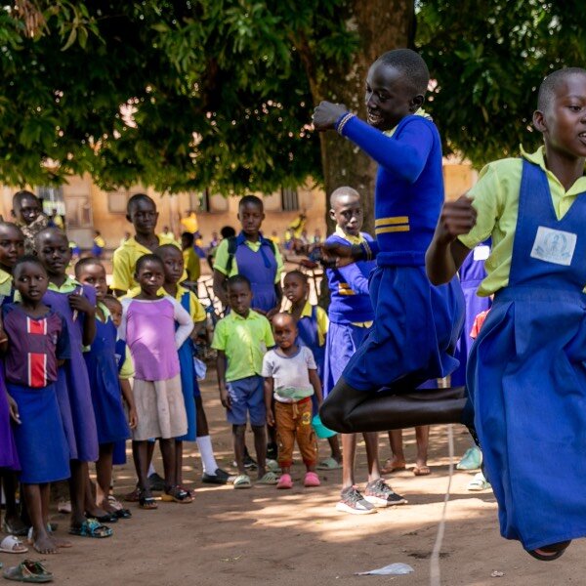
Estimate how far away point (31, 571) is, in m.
5.695
